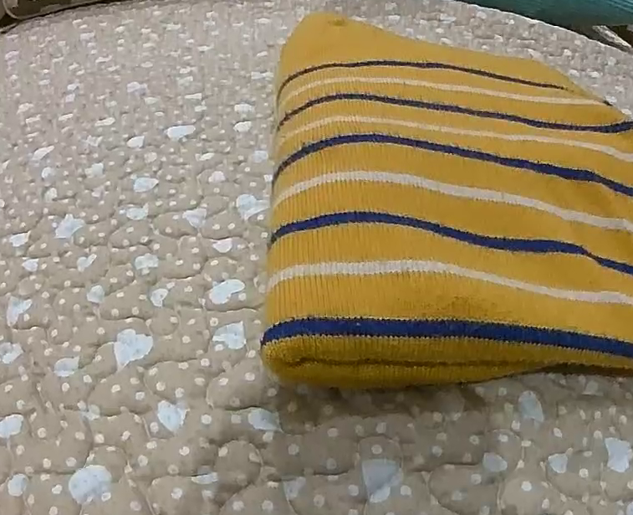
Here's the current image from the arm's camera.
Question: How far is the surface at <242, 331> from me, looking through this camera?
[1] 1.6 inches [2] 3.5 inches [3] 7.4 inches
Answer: 3

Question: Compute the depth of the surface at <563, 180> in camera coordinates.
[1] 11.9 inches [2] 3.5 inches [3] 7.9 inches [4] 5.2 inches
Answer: 3

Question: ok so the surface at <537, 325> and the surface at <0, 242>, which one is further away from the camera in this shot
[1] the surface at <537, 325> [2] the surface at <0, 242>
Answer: 2

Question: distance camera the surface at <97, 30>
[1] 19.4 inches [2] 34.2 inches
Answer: 1

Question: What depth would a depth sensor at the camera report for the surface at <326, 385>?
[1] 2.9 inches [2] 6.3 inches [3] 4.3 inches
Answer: 2

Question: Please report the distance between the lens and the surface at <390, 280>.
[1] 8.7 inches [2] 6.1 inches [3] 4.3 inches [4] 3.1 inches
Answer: 2

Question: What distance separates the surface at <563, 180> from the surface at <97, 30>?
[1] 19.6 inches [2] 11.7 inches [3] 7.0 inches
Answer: 1

